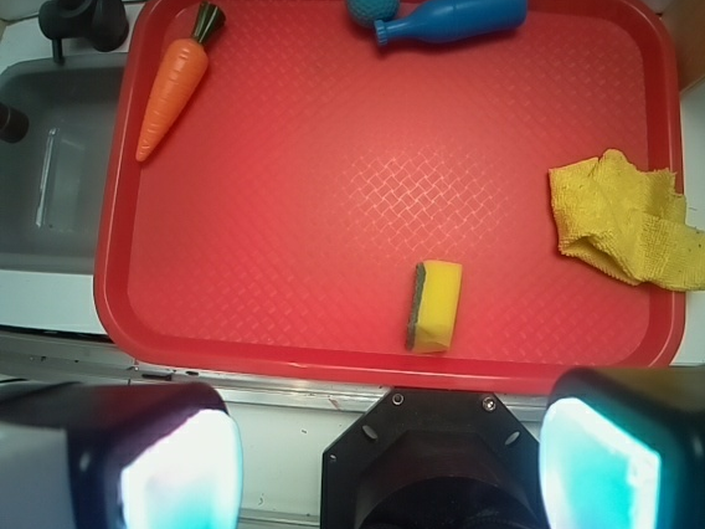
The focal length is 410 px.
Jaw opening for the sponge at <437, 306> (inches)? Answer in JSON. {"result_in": 1.0}
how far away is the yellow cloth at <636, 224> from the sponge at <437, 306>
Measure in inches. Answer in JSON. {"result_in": 6.4}
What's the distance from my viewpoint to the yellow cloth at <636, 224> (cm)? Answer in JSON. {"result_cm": 28.6}
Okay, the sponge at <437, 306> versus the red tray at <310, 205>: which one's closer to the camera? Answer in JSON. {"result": "sponge"}
